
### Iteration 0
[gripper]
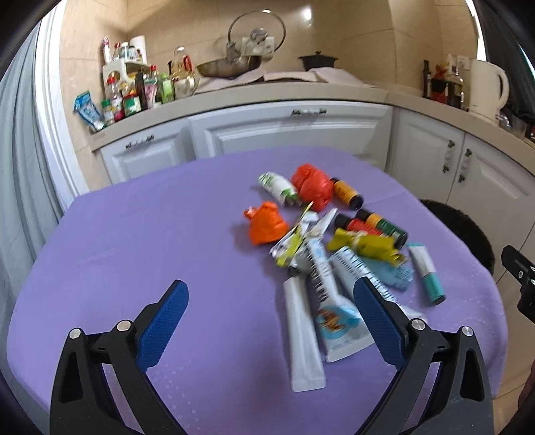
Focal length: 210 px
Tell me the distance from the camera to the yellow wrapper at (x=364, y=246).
176 millimetres

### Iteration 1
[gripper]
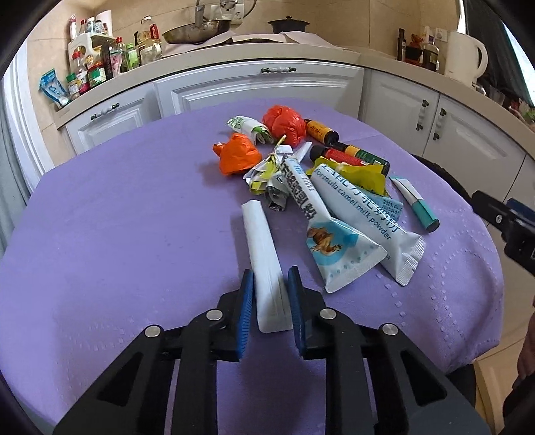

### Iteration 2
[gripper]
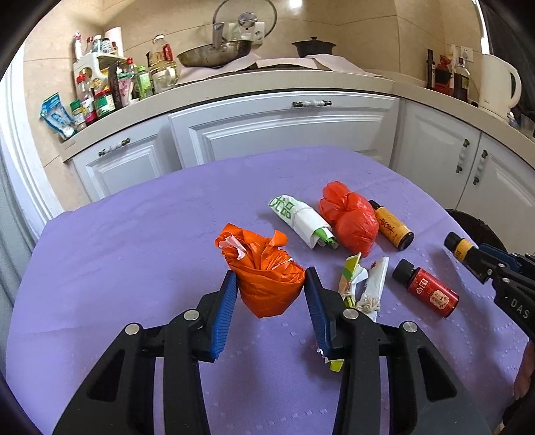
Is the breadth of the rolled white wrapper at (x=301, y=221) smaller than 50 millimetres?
yes
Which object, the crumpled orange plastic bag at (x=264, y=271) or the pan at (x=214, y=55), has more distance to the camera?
the pan
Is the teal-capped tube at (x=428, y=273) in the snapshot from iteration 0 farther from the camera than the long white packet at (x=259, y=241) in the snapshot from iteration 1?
yes
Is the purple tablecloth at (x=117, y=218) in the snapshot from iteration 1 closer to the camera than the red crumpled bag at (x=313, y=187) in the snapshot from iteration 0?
yes
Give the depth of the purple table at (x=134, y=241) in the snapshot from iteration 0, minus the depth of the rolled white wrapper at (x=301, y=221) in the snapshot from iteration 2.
50 millimetres
